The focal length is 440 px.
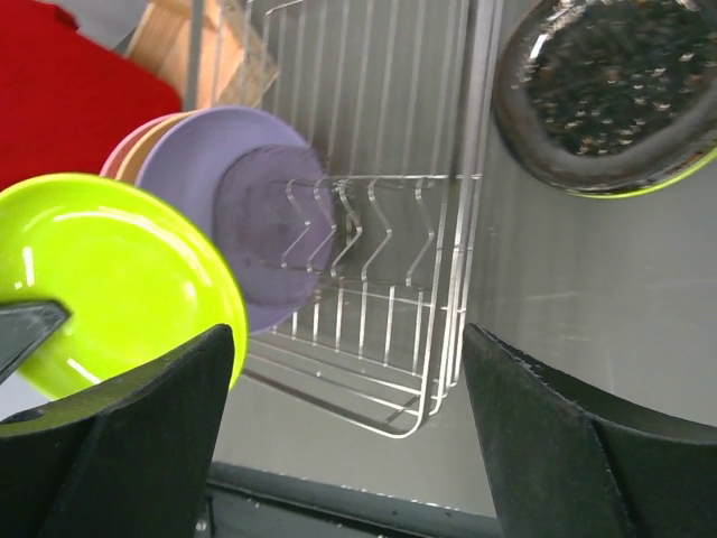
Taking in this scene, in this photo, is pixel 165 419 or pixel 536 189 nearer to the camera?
pixel 165 419

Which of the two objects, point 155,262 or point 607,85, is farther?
point 607,85

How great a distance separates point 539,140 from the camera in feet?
1.032

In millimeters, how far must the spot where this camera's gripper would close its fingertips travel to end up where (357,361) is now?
310

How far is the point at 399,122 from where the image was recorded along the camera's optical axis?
16.61 inches

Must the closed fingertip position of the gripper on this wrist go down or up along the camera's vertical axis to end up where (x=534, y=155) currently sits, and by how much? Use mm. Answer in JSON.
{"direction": "up", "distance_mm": 105}

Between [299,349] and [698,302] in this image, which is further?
[299,349]

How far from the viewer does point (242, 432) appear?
564 millimetres

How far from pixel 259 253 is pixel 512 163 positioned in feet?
0.765

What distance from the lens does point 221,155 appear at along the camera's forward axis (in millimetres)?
361

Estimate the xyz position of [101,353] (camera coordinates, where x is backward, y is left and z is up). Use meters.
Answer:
(-0.257, 0.152, -0.048)

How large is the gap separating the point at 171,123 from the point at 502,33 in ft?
0.928

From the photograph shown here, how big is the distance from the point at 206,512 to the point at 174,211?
0.543 metres

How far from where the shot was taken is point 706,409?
0.924 feet

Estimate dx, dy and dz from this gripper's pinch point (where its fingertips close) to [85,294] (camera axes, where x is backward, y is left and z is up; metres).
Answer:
(-0.096, 0.150, 0.008)

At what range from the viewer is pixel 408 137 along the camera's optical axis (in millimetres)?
416

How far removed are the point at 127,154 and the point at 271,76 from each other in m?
0.227

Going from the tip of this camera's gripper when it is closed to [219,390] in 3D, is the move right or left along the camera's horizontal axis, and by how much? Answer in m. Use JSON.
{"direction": "left", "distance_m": 0.038}

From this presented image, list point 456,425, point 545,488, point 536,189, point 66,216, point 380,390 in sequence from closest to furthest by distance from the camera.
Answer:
point 545,488 < point 66,216 < point 536,189 < point 456,425 < point 380,390

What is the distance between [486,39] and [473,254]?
18.2cm

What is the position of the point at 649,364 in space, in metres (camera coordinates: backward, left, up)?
(-0.300, -0.201, -0.064)

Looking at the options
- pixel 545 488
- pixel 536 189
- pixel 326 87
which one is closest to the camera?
pixel 545 488

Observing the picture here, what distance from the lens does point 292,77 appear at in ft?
1.668

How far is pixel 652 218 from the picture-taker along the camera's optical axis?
0.981 ft

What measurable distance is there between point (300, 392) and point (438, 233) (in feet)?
0.804

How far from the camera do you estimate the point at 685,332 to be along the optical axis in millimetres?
288

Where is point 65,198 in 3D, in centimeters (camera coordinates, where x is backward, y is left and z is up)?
(-21.4, 14.4, 3.6)
